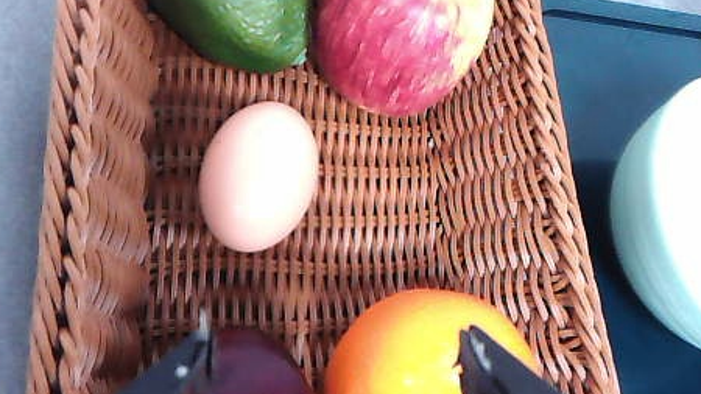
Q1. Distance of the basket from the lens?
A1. Roughly 32.2 cm.

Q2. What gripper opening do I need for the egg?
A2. Roughly 4.4 cm.

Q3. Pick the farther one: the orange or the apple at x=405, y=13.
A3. The apple.

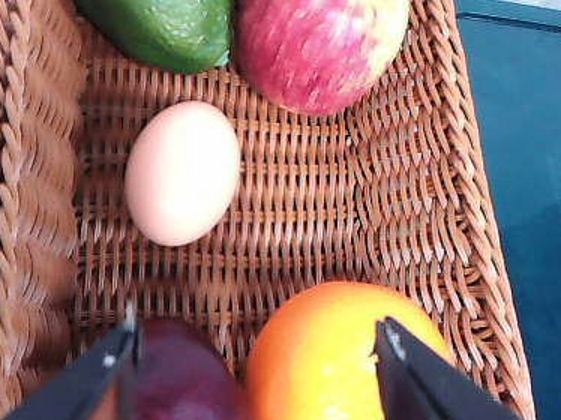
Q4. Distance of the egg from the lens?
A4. Roughly 25.9 cm.

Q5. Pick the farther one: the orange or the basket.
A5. The basket.

